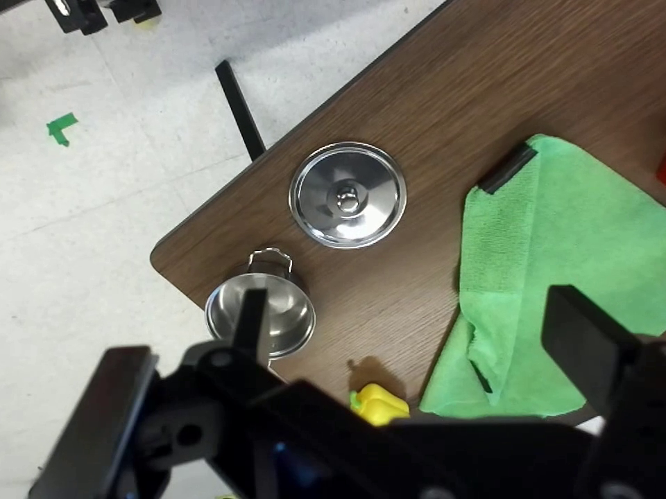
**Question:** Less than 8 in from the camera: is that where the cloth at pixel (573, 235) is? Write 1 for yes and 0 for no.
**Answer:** 0

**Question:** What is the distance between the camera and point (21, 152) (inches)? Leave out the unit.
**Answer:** 45.0

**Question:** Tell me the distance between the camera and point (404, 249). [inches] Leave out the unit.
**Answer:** 18.2

